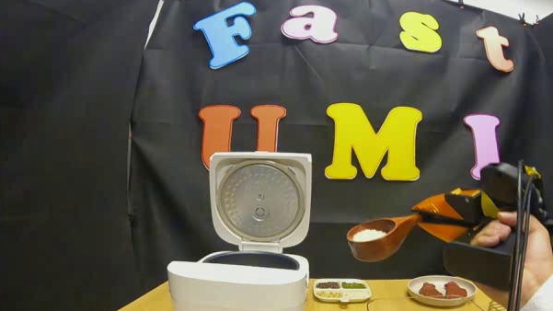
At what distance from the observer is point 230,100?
99.9 cm

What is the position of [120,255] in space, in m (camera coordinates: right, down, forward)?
(-0.564, 0.367, 0.875)

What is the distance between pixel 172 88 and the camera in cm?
101.5

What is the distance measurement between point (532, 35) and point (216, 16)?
53.74 inches

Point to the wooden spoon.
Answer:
[384,235]

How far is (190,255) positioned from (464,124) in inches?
42.87

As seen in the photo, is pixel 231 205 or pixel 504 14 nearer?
pixel 231 205

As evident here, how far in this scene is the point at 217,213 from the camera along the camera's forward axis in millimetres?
611

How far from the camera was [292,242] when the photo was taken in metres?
0.60

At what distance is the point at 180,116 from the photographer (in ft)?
3.29

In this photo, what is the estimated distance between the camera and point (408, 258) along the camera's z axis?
0.86 metres

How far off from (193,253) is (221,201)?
447 mm

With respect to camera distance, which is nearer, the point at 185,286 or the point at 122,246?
the point at 185,286

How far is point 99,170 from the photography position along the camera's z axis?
847mm

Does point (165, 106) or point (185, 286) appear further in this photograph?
point (165, 106)

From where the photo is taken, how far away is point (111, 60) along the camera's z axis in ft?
2.85

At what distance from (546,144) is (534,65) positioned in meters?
0.41

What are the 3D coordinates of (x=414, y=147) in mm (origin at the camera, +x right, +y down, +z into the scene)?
(453, -40, 899)
